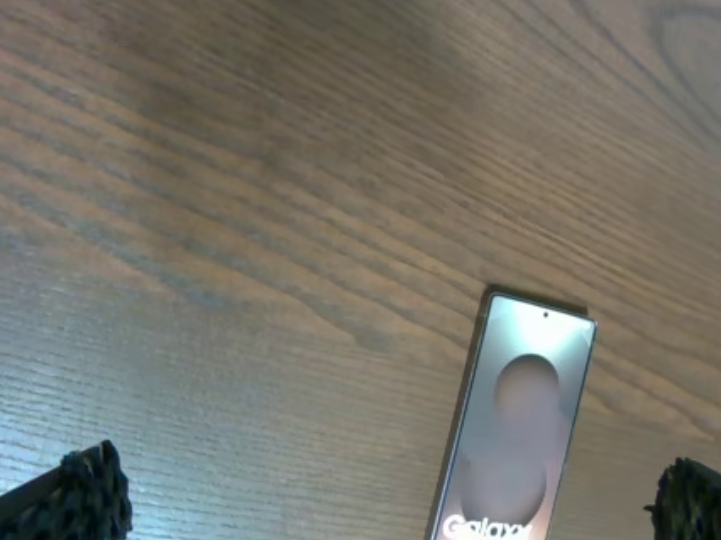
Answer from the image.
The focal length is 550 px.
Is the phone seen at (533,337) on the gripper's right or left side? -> Right
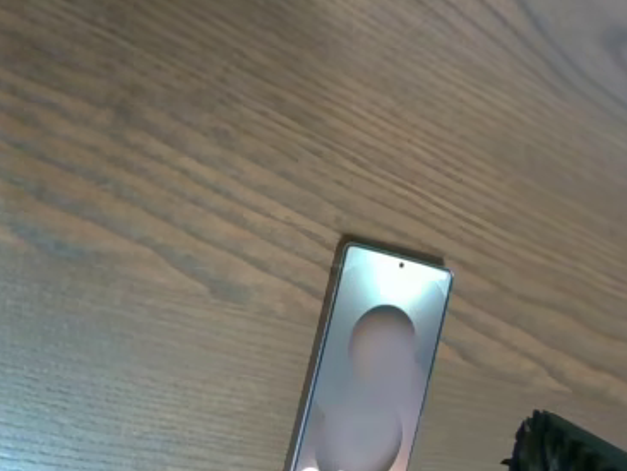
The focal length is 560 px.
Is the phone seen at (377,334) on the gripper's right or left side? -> Right
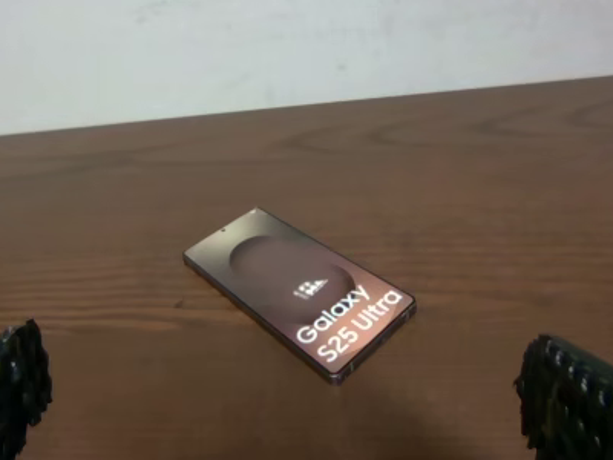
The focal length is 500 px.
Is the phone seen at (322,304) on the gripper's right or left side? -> Right
